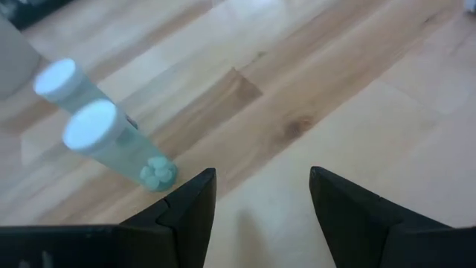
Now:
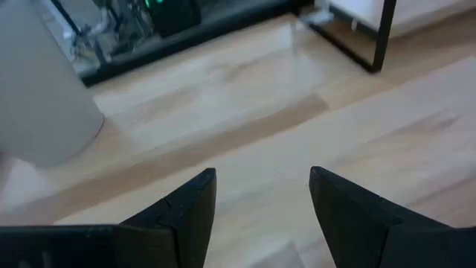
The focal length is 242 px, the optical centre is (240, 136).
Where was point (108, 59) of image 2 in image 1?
[24, 1]
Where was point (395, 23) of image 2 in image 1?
out of view
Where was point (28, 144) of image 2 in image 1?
out of view
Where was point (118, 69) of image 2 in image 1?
[40, 11]
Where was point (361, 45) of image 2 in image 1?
out of view
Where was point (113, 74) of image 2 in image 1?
[36, 18]
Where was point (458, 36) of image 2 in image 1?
out of view
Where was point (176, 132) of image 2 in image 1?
[118, 39]
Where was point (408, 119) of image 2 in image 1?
out of view
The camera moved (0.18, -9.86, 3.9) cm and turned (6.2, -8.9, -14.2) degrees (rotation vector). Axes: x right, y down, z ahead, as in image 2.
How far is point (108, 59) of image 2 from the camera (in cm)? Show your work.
Same point in image 1: (24, 1)
Lens distortion: small
With the camera's turn undone = (24, 1) rotated by (-6.2, 8.9, 14.2) degrees = (122, 8)
Disparity in y = 8 - 59 = -51 px
Pixels from centre = 8 - 136 = -128 px
Depth = (focal length × move down - pixels from centre × move ahead) / disparity = (242 × (-9.86) - (-128) × 3.9) / (-51) = (-2386.12 - (-499.2)) / (-51) = -1886.92 / (-51) = 37.0 cm
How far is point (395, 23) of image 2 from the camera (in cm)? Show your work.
Same point in image 1: out of view, so can't triangulate
Depth by eye ≈ 21.4 cm
